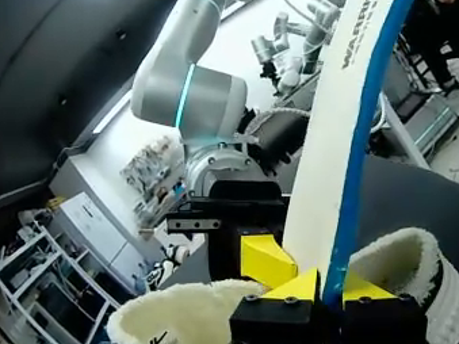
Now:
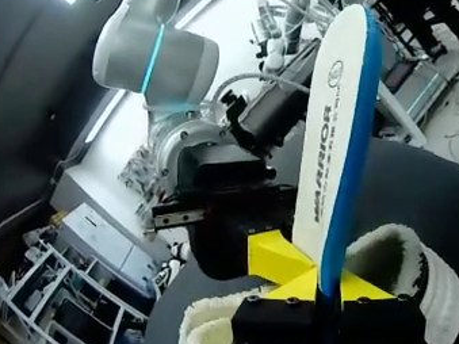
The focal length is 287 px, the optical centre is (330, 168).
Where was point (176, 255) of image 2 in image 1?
[171, 256]
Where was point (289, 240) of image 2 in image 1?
moved
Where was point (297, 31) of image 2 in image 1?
[316, 52]
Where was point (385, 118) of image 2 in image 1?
[393, 147]
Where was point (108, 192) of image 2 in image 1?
[109, 186]
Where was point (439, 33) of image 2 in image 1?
[454, 67]
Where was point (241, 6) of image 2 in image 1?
[263, 20]
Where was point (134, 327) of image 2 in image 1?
hidden
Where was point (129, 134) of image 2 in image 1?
[137, 132]
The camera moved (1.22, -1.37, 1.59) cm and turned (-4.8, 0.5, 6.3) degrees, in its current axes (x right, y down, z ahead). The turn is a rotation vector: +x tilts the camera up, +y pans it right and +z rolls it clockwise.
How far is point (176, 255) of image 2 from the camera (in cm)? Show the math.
In image 1: (171, 256)
Lens distortion: too large to triangulate
Estimated depth ≈ 127.4 cm
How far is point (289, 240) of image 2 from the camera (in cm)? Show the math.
In image 1: it moved, so can't triangulate
Estimated depth ≈ 15.7 cm
